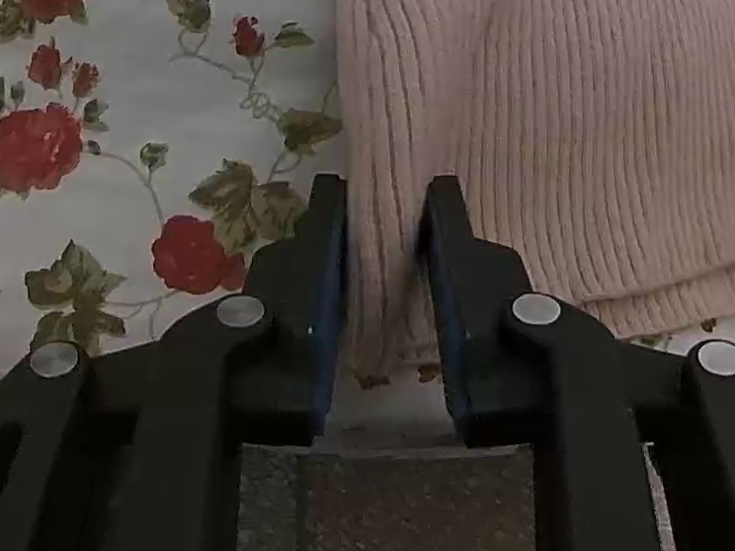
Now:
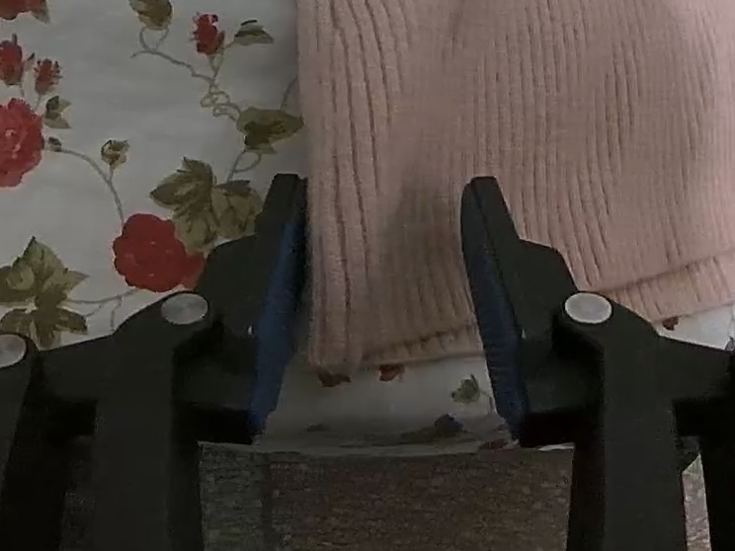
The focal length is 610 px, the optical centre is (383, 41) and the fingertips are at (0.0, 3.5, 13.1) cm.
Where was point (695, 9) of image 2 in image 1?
[734, 7]
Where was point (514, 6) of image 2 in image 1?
[550, 8]
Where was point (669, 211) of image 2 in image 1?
[707, 213]
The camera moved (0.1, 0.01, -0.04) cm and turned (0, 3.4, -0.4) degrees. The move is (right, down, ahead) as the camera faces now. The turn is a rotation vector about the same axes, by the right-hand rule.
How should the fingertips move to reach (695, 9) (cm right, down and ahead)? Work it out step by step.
Match in image 1: (734, 7)
Lens distortion: too large to triangulate
Depth by eye: about 16.0 cm
Right of the camera: about 9.1 cm
Down from the camera: about -0.9 cm
Offset = (right, down, depth) - fingertips = (9.1, -0.9, 16.0) - (0.0, 3.5, 13.1) = (9.1, -4.4, 2.9) cm
Would the fingertips close on that exact spot? no
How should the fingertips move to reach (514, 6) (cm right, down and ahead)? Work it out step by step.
Match in image 1: (550, 8)
Lens distortion: small
Corrected for the turn = (550, 8) rotated by (0, -3.4, 0.4) degrees = (512, 9)
Disparity in y = 9 - 6 = 3 px, too small to triangulate
Depth by eye: about 14.0 cm
Right of the camera = (x - centre x) * depth / focal length = (514 - 383) * 14.0 / 610 = 3.0 cm
Down from the camera = (y - centre y) * depth / focal length = (6 - 41) * 14.0 / 610 = -0.8 cm
Offset = (right, down, depth) - fingertips = (3.0, -0.8, 14.0) - (0.0, 3.5, 13.1) = (3.0, -4.3, 0.9) cm
Would the fingertips close on that exact spot? no
